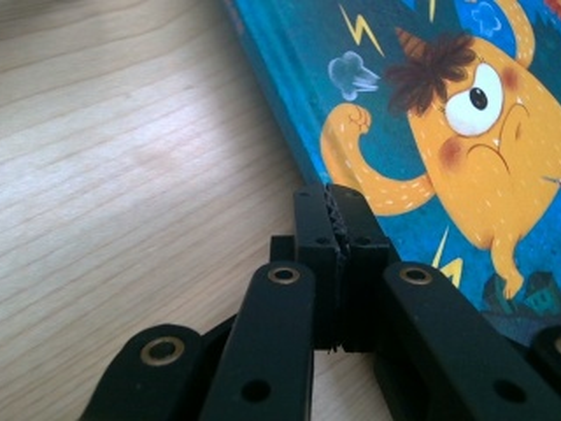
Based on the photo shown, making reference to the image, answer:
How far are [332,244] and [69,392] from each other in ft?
0.255

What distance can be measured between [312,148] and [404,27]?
2.31 inches

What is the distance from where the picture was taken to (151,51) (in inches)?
4.86

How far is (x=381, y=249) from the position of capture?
78mm

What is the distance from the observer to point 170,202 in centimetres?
11.6

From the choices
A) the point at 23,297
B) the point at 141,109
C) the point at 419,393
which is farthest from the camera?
the point at 141,109

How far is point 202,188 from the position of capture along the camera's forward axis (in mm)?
120

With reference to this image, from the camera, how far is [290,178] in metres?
0.132

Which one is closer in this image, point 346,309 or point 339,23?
point 346,309

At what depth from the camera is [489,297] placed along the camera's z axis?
0.400 feet

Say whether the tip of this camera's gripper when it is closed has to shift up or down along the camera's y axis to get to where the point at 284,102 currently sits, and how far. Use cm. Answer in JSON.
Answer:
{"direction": "up", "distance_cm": 3.2}

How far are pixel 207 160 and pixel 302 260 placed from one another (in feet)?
0.190

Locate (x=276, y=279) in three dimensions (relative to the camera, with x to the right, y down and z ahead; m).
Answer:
(-0.001, 0.013, 0.073)

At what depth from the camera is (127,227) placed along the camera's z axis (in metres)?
0.110

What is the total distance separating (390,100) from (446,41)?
0.037 metres

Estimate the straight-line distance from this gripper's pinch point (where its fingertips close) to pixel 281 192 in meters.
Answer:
0.023

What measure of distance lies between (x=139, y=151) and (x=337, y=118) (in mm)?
60

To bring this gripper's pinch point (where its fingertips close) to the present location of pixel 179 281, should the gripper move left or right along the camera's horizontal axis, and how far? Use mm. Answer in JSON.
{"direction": "left", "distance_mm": 41}

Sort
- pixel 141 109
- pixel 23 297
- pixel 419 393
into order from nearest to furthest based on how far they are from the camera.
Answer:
pixel 419 393 < pixel 23 297 < pixel 141 109

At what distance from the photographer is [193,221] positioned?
11.7cm

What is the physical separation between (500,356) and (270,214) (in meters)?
0.084

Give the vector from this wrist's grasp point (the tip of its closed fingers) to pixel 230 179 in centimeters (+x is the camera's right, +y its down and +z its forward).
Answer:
(-2.8, -1.2, 1.3)

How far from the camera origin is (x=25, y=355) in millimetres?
96

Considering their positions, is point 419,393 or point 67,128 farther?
point 67,128

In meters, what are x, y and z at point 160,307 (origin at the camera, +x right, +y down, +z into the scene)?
(-0.034, 0.028, 0.109)

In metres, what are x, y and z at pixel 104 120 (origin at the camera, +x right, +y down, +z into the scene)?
(-0.053, -0.027, 0.114)
